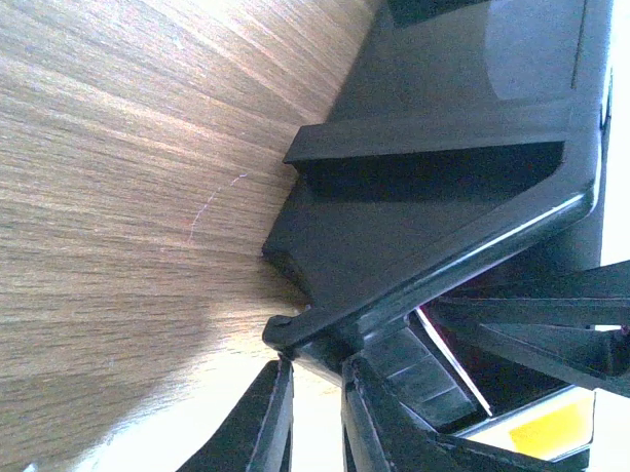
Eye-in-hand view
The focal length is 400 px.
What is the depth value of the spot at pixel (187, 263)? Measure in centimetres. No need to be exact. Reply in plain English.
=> It's 10 cm away.
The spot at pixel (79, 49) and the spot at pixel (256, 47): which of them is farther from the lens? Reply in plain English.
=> The spot at pixel (256, 47) is further away.
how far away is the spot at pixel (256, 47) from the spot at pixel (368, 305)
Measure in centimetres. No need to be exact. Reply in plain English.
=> I get 8 cm.
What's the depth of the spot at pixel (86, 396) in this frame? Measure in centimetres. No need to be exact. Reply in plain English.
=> 8 cm from the camera.
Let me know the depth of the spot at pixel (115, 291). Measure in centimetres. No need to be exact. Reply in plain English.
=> Maybe 8 cm.
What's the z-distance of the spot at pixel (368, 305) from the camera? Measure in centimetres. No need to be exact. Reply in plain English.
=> 8 cm.
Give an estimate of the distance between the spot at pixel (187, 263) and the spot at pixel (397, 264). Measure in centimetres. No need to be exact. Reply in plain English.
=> Best guess: 5 cm.
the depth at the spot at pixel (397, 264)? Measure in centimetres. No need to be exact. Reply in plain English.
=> It's 8 cm away.
